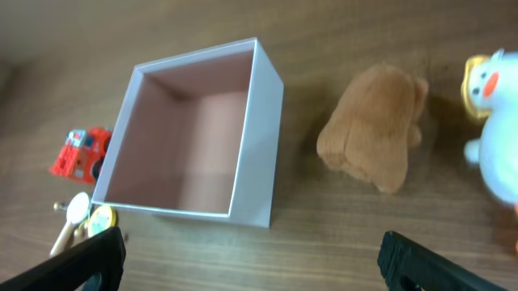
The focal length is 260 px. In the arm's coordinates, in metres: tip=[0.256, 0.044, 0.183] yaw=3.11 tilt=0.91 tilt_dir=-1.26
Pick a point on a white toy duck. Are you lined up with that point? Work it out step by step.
White toy duck: pixel (490, 84)
Where the gripper would land, going straight down: (334, 252)
Offset right in the image ≈ 0.148 m
Offset up in the image ≈ 0.129 m
Image right, in the arm's axes = (cos(yaw), sin(yaw)) = (cos(3.11), sin(3.11)) = (-1.000, 0.032)
Image up, in the arm's axes = (-sin(yaw), cos(yaw)) = (-0.032, -1.000)
Move = offset right · image right + offset up · image up = 0.148 · (-1.000, 0.032) + 0.129 · (-0.032, -1.000) = (-0.152, -0.124) m
Target = tip + move = (0.256, 0.044) + (-0.152, -0.124) = (0.104, -0.080) m
Distance to move = √((-0.152)² + (-0.124)²) = 0.196 m
Lined up (within 0.02 m)? 0.196 ≥ 0.02, so no
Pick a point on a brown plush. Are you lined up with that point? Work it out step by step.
Brown plush: pixel (371, 132)
Where the gripper would land, going straight down: (334, 252)
Offset right in the image ≈ 0.049 m
Offset up in the image ≈ 0.088 m
Image right, in the arm's axes = (cos(yaw), sin(yaw)) = (cos(3.11), sin(3.11)) = (-1.000, 0.032)
Image up, in the arm's axes = (-sin(yaw), cos(yaw)) = (-0.032, -1.000)
Move = offset right · image right + offset up · image up = 0.049 · (-1.000, 0.032) + 0.088 · (-0.032, -1.000) = (-0.052, -0.086) m
Target = tip + move = (0.256, 0.044) + (-0.052, -0.086) = (0.204, -0.042) m
Distance to move = √((-0.052)² + (-0.086)²) = 0.100 m
Lined up (within 0.02 m)? 0.100 ≥ 0.02, so no
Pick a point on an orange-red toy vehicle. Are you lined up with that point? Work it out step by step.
Orange-red toy vehicle: pixel (78, 164)
Where the gripper would land, going straight down: (334, 252)
Offset right in the image ≈ -0.360 m
Offset up in the image ≈ 0.122 m
Image right, in the arm's axes = (cos(yaw), sin(yaw)) = (cos(3.11), sin(3.11)) = (-1.000, 0.032)
Image up, in the arm's axes = (-sin(yaw), cos(yaw)) = (-0.032, -1.000)
Move = offset right · image right + offset up · image up = -0.360 · (-1.000, 0.032) + 0.122 · (-0.032, -1.000) = (0.356, -0.134) m
Target = tip + move = (0.256, 0.044) + (0.356, -0.134) = (0.612, -0.090) m
Distance to move = √(0.356² + (-0.134)²) = 0.380 m
Lined up (within 0.02 m)? 0.380 ≥ 0.02, so no
